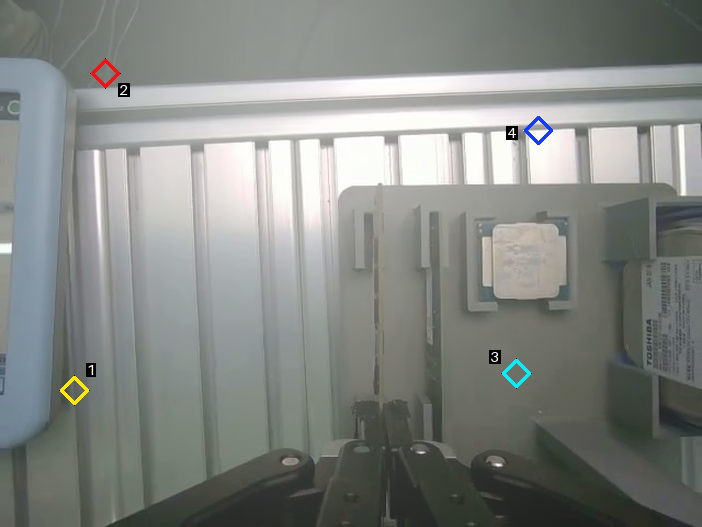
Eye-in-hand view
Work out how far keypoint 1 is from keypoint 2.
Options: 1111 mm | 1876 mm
1111 mm
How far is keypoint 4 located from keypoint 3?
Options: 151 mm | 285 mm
151 mm
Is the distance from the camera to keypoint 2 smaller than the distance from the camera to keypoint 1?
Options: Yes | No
No
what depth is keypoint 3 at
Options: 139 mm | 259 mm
259 mm
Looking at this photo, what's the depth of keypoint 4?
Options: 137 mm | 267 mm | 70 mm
267 mm
